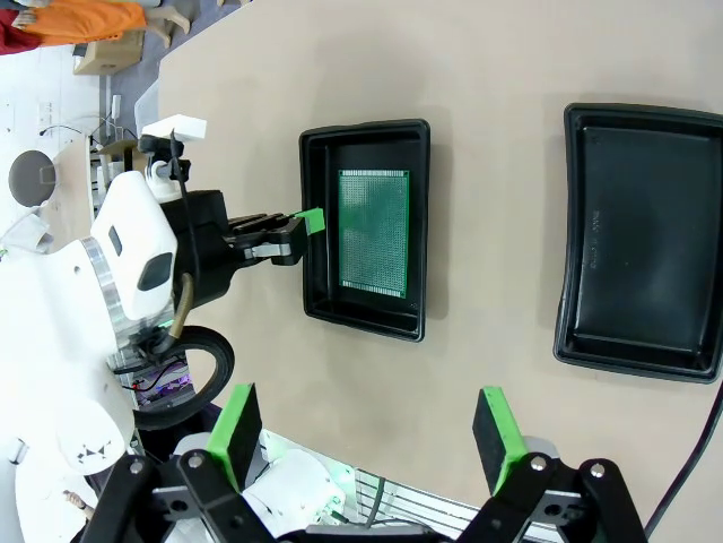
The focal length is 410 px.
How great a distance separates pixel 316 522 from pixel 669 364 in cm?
66.5

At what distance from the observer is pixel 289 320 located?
0.485 meters

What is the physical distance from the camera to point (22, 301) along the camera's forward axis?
179 millimetres

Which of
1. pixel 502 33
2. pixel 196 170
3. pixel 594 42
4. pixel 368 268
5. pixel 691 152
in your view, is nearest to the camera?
pixel 691 152

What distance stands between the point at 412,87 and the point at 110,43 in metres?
2.649

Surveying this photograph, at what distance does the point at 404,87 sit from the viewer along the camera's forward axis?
13.15 inches

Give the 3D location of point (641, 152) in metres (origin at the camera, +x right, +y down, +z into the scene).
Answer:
(0.206, -0.096, 0.236)

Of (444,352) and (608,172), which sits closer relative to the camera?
(608,172)

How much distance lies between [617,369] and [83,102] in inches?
138.26

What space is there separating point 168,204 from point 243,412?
198 millimetres

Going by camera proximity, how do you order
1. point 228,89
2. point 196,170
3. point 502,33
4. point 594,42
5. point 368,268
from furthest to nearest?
point 196,170 > point 228,89 > point 368,268 > point 502,33 > point 594,42

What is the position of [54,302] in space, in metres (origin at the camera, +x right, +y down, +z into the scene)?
(-0.187, 0.012, 0.196)

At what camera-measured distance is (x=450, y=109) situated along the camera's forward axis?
1.038 ft

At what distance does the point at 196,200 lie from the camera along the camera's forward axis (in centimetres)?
27.5

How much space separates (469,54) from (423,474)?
428 mm

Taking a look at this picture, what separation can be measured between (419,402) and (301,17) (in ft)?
1.429

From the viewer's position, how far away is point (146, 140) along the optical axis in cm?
25.1

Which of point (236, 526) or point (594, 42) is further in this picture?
point (594, 42)

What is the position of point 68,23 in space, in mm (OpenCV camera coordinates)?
(-1432, -1264, 1285)

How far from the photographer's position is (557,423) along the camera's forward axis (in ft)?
1.046

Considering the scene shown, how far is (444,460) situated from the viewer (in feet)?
1.309

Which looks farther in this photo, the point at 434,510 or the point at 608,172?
the point at 434,510

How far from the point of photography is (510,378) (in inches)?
13.34
